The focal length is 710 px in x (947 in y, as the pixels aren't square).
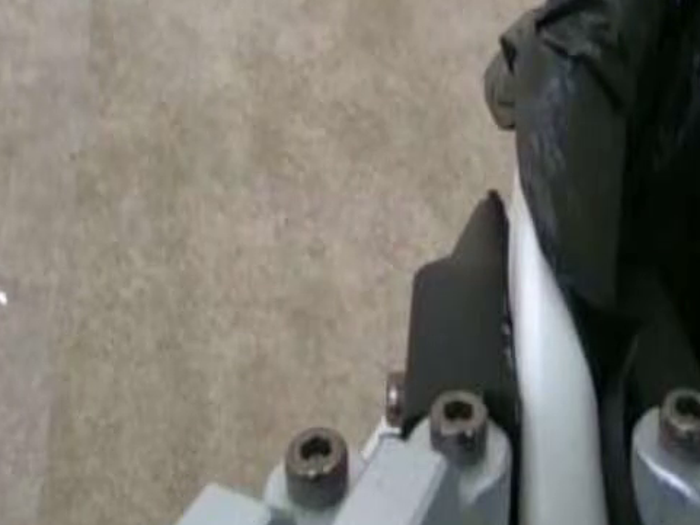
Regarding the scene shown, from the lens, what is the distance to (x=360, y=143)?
675 millimetres

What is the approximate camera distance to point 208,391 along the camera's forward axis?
21.01 inches

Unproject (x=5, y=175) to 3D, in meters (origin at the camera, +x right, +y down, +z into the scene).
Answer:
(-0.263, -0.051, 0.593)

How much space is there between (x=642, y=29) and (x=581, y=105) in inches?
0.69

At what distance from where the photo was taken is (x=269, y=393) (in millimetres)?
540

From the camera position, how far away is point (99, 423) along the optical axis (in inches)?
20.11

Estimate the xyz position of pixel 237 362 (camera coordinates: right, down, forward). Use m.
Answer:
(-0.081, 0.056, 0.549)

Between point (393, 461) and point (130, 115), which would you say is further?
point (130, 115)

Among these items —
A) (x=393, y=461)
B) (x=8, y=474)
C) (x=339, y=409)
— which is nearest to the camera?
(x=393, y=461)

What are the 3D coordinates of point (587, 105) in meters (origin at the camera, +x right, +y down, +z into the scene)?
(0.041, -0.020, 0.117)

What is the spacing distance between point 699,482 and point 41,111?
63.0 centimetres

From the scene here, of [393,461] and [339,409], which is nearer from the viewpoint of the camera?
[393,461]

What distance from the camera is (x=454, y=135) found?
70.1 centimetres

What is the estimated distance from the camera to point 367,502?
0.079 meters

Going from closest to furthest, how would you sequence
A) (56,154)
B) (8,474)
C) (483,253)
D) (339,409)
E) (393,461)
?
(393,461)
(483,253)
(8,474)
(339,409)
(56,154)

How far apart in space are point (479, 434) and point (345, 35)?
68.3 centimetres

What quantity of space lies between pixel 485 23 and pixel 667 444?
29.58 inches

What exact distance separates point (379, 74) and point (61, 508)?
415mm

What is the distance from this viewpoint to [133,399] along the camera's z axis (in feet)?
1.712

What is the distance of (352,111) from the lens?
694 mm

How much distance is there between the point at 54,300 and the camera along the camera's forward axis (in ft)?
1.802

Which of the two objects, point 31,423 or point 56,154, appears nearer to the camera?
point 31,423

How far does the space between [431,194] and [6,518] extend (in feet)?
1.248
